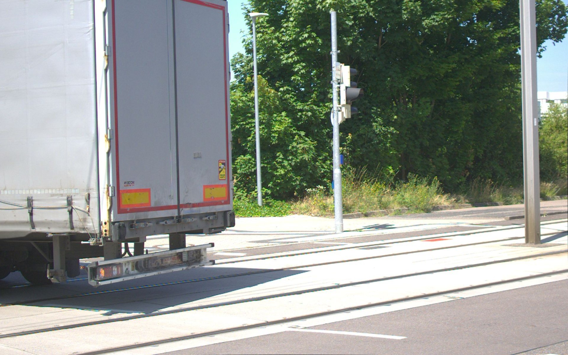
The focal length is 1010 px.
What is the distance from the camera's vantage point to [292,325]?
10165mm

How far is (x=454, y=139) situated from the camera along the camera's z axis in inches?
1293

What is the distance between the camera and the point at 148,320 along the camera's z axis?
1068cm

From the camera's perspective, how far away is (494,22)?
3089 cm

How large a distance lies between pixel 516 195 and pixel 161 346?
24.6 m

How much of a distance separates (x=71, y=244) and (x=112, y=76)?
11.3ft

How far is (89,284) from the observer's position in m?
11.4

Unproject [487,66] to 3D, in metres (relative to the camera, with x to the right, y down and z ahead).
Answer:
(6.47, -3.36, 31.83)

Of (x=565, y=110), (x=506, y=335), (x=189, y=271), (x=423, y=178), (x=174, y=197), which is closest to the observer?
(x=506, y=335)

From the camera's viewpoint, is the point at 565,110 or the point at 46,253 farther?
the point at 565,110

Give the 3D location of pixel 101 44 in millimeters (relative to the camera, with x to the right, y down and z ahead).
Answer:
(-1897, -1347, 10628)

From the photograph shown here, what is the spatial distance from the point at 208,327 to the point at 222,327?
0.14 metres

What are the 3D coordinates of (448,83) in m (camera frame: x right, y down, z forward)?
(5.19, -2.81, 31.62)

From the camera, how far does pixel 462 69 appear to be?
31.6 meters

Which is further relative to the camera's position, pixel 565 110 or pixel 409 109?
pixel 565 110

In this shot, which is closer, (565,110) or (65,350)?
(65,350)

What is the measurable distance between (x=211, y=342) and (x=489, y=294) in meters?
4.07

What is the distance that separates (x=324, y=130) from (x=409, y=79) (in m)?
3.12

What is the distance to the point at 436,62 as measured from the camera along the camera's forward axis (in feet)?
101

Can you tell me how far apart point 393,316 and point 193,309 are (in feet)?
7.48

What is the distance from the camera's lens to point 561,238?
61.7 feet

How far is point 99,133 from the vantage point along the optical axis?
35.1 feet

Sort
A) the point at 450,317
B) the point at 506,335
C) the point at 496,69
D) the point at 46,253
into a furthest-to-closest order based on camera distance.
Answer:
the point at 496,69
the point at 46,253
the point at 450,317
the point at 506,335
